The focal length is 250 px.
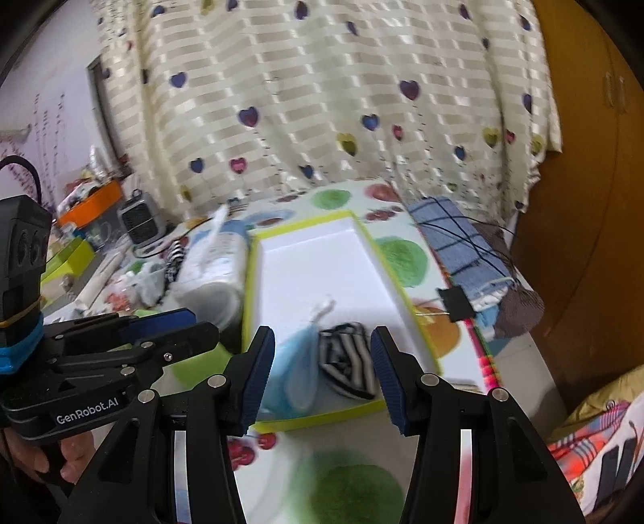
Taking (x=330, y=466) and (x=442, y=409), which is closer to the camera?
(x=442, y=409)

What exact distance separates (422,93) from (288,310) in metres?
0.670

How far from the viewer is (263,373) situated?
0.095m

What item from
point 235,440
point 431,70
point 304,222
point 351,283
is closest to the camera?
point 235,440

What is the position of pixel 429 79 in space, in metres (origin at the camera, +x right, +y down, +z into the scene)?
(0.304, -0.531, 0.484)

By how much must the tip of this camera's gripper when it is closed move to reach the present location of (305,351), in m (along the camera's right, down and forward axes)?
(-0.013, 0.029, 0.063)

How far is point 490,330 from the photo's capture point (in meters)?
0.530

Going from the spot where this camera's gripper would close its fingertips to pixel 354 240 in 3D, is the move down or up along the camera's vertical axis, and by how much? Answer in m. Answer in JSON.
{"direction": "up", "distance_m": 0.081}

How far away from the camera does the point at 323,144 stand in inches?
24.74

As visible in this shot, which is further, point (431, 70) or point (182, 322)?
point (431, 70)

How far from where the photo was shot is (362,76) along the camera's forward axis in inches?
18.60

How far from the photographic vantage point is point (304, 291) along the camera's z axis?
0.300 meters

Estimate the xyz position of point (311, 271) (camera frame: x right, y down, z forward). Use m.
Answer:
(-0.012, 0.001, 0.326)

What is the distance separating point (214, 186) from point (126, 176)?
0.426 m

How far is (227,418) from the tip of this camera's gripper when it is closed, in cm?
7.3

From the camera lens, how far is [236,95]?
1.719ft

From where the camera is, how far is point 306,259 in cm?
34.7

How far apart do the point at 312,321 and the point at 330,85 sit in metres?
0.590

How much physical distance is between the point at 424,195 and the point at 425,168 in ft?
0.287

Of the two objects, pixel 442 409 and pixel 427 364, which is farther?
pixel 427 364

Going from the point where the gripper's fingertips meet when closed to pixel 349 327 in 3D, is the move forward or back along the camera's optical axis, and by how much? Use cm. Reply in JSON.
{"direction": "forward", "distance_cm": 7.8}

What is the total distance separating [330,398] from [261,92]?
2.221ft

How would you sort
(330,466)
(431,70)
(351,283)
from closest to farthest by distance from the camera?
(330,466), (351,283), (431,70)

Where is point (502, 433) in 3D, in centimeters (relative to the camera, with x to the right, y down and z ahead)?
(5.3, 4.7, 4.5)

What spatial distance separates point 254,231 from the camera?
45.7 cm

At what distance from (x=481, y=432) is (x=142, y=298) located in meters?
0.422

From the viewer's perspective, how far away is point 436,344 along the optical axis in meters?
0.207
